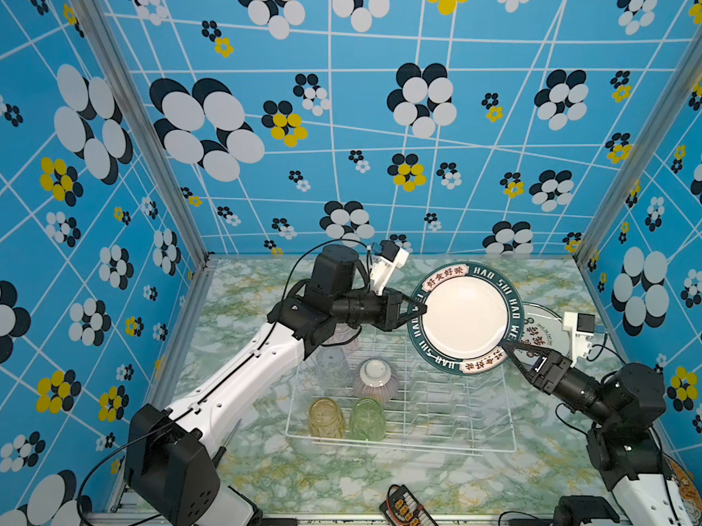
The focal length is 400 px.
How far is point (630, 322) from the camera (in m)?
1.049
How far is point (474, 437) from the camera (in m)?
0.859
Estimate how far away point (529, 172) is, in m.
1.044
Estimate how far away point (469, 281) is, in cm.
69.4
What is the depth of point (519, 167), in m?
1.033
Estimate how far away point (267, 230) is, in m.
1.198
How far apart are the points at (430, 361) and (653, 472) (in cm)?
34.2
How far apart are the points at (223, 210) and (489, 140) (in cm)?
74.3
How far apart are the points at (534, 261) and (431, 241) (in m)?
0.323
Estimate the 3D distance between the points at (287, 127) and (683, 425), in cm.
110.7
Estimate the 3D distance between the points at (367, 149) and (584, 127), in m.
0.520
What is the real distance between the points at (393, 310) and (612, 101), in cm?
73.7
